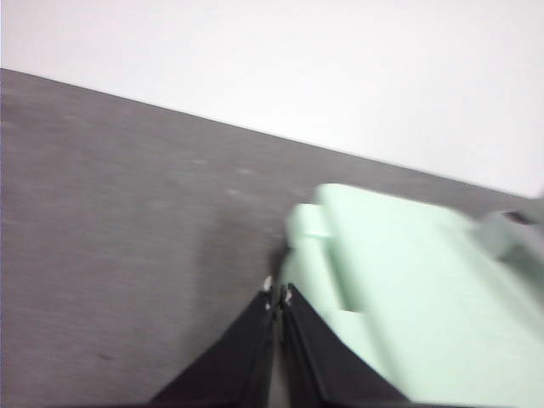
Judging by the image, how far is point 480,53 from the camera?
69.8cm

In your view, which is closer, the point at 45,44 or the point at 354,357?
the point at 354,357

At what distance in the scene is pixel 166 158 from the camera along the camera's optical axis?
51.2cm

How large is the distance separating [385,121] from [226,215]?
0.445 meters

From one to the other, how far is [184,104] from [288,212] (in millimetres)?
320

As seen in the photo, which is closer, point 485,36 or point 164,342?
point 164,342

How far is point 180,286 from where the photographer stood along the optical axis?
1.027 feet

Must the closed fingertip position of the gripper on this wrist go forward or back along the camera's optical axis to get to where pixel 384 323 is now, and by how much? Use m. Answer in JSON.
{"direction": "forward", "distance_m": 0.092}

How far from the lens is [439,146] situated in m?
0.792

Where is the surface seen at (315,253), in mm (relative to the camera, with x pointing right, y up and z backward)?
(27, -36, -280)

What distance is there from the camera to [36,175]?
388 mm

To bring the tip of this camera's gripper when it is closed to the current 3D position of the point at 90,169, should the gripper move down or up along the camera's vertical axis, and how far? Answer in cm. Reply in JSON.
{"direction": "up", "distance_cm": 6.8}

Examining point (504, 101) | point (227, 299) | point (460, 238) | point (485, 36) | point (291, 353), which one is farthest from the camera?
point (504, 101)

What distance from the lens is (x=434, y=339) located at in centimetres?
21.4

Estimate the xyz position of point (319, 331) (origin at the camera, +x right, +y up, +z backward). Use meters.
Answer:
(0.009, -0.029, -0.090)

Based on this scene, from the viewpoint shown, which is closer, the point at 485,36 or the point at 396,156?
the point at 485,36

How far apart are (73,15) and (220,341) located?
2.162 feet

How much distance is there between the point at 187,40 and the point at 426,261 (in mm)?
520

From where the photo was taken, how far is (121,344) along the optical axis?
0.252 metres

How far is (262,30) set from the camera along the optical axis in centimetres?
62.9

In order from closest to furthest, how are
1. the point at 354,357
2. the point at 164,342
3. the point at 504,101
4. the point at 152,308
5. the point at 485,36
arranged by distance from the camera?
the point at 354,357 < the point at 164,342 < the point at 152,308 < the point at 485,36 < the point at 504,101

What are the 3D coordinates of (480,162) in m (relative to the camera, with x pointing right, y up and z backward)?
(0.432, 0.089, -0.829)

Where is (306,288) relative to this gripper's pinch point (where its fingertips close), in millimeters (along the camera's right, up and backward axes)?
(18, -26, -134)

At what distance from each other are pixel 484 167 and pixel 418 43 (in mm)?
326

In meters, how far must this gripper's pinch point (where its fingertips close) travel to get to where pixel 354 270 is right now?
0.142

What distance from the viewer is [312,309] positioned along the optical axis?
0.102 meters

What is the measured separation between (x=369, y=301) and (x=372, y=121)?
0.570 meters
